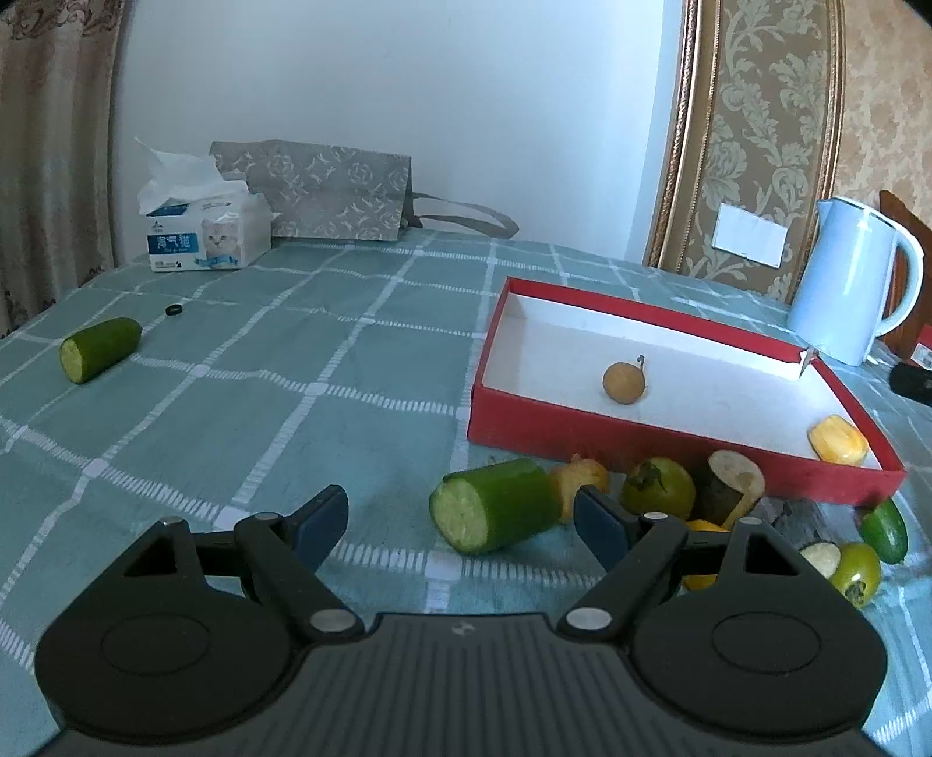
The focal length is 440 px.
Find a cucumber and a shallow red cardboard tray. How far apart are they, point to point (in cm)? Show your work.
Cucumber: at (487, 508), depth ≈ 14.9 cm
Shallow red cardboard tray: at (729, 361), depth ≈ 35.3 cm
Offset in the image plane ≈ 25.0 cm
Depth offset = 35.3 − 14.9 = 20.4 cm
Total distance = √(offset in the image plane² + depth offset²) = √(25.0² + 20.4²) = 32.3 cm
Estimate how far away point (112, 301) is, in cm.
32.8
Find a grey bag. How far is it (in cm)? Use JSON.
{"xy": [321, 190], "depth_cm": 50.4}
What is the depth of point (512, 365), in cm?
29.7
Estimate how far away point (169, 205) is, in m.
0.375
